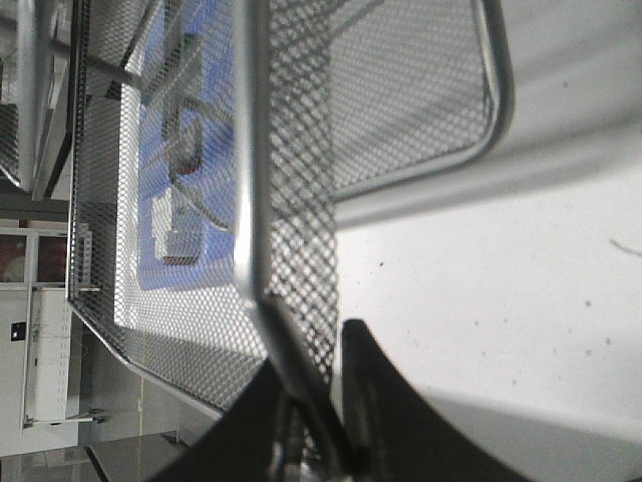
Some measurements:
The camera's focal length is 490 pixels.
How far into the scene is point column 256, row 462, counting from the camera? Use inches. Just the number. 2.5
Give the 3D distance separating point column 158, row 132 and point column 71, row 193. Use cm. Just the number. 6.9
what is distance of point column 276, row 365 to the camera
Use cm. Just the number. 8.0
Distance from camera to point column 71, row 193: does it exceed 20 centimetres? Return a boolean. true
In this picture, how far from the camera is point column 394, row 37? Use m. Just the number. 0.242
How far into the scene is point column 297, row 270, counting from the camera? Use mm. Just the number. 94
